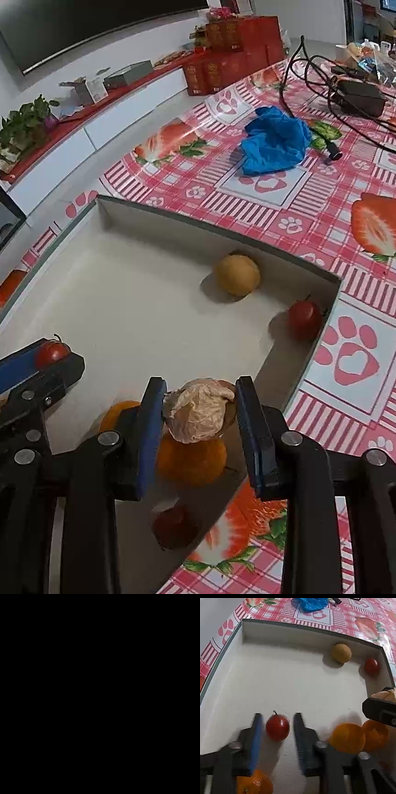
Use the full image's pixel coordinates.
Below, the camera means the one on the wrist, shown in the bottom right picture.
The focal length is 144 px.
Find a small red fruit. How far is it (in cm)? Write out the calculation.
Position in the image: (278, 728)
Endpoints: (266, 721), (289, 733)
Apparent size = sqrt((289 - 266)**2 + (733 - 721)**2) = 26 px
Physical size ~ 2.3 cm
Depth = focal length * physical size / apparent size = 144 * 2.3 / 26 = 12.7 cm
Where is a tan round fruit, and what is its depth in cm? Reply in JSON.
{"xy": [341, 653], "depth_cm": 17.2}
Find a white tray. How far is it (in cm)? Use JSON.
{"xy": [281, 671], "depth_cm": 17.9}
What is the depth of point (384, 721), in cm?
8.6
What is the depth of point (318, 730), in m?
0.14
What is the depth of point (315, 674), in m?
0.18
